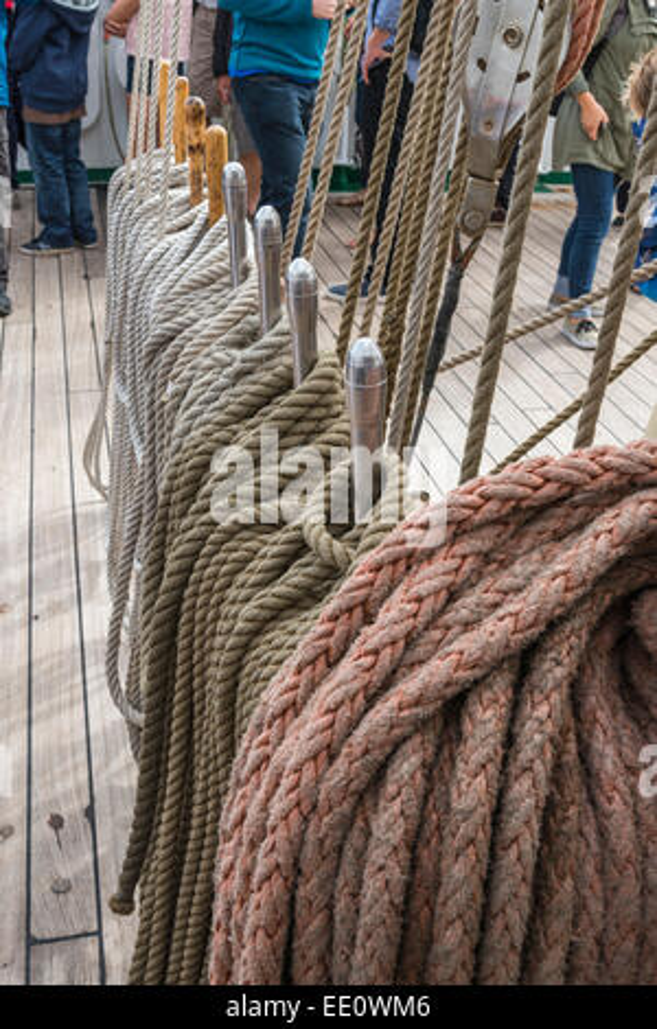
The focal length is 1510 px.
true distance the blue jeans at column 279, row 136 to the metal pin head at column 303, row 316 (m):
2.95
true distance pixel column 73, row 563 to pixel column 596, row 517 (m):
2.10
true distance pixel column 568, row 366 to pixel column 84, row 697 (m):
2.29
